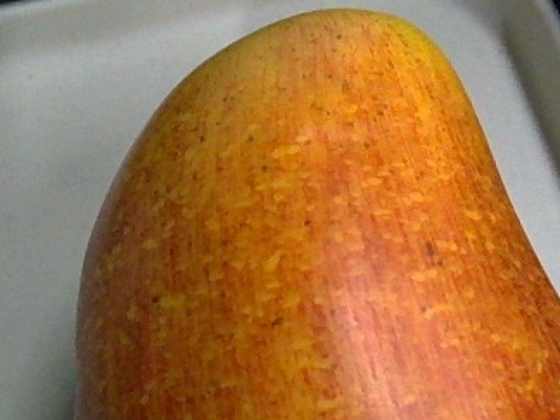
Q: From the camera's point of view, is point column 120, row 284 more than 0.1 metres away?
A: no
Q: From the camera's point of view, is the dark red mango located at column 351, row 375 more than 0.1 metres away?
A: no
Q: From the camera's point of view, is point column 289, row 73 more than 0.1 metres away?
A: no
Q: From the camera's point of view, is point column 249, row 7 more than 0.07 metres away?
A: yes
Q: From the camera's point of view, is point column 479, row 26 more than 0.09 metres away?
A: yes
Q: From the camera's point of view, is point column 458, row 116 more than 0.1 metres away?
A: no
